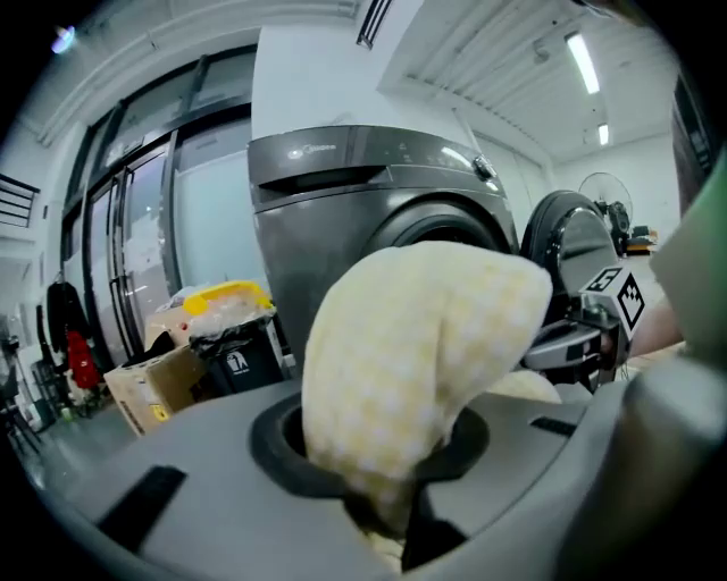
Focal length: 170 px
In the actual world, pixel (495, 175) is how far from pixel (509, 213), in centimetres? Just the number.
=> 11.1
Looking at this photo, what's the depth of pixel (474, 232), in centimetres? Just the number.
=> 30.2
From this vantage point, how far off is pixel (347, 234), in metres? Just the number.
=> 0.218
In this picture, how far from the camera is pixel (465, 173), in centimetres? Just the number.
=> 29.8
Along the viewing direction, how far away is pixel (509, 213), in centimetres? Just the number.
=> 35.7
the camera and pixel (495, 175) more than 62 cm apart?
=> No
